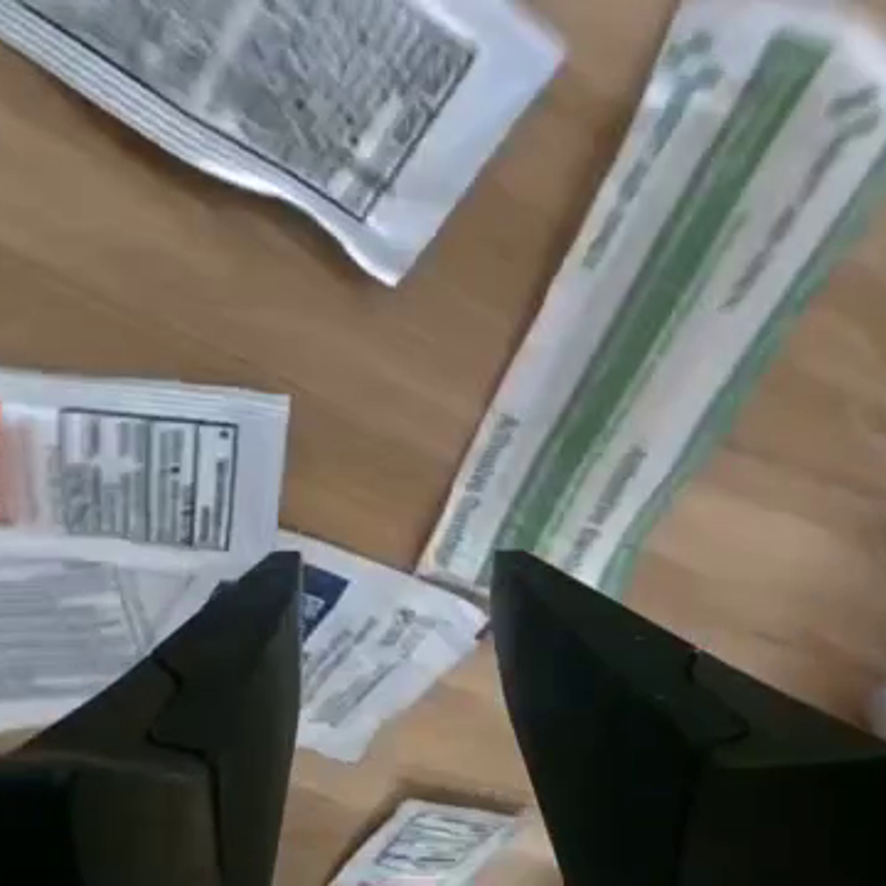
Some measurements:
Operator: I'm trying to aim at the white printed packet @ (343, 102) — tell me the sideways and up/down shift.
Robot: Left by 0.9 cm and up by 6.0 cm
